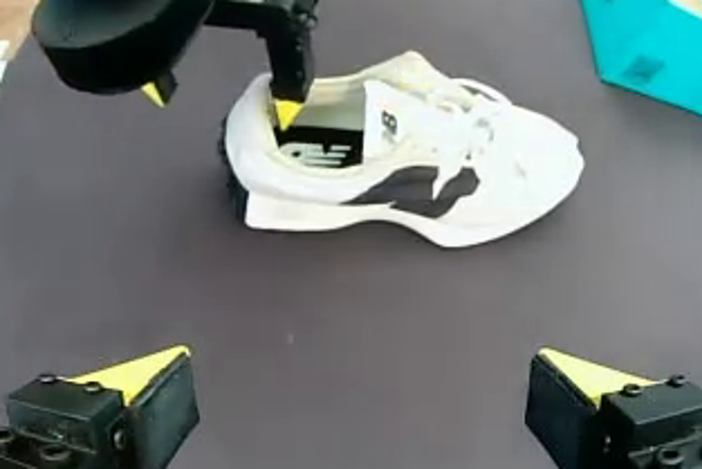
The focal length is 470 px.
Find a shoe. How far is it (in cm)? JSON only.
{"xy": [413, 149], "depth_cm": 30.1}
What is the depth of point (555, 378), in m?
0.096
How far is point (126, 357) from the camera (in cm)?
30.2
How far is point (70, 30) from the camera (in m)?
0.141
